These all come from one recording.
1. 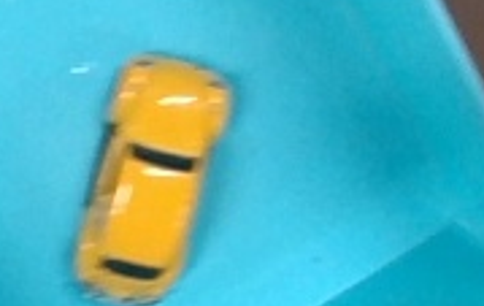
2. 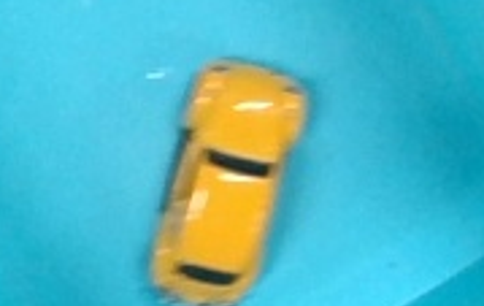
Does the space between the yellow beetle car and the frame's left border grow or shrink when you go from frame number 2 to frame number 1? shrink
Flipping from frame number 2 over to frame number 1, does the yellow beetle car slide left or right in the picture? left
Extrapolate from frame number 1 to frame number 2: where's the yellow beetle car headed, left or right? right
